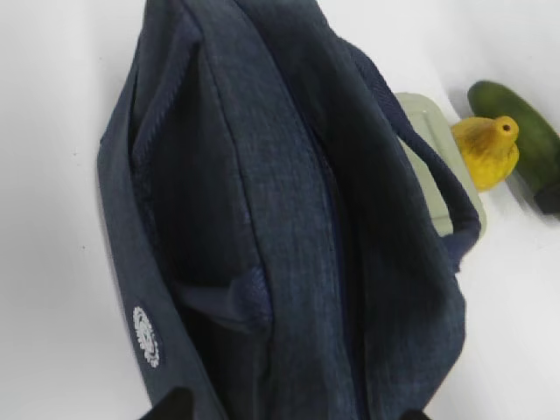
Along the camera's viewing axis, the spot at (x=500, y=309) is 41.7 centimeters out.
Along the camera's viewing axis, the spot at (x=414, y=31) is 51.6 centimeters out.
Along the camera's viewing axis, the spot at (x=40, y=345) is 29.4 centimeters out.
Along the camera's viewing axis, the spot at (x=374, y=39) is 49.2 centimeters out.
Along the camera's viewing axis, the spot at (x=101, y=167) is 33.5 centimeters out.
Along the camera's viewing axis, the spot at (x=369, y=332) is 18.5 centimeters out.
